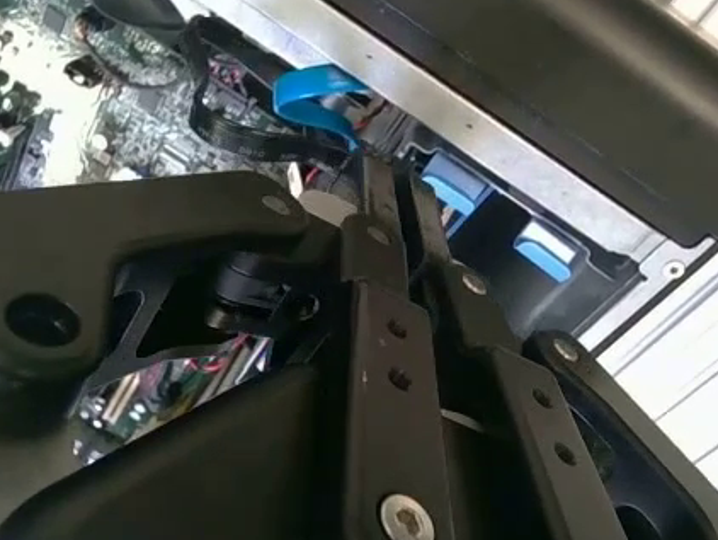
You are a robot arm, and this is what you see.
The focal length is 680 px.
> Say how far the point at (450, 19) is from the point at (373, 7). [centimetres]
1.7 centimetres.
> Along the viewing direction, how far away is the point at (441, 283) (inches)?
4.9 inches.
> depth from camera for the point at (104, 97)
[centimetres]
34.2 centimetres.
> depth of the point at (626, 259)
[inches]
6.6 inches.
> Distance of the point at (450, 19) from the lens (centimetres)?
14.2 centimetres.
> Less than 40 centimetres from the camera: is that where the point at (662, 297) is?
Yes.
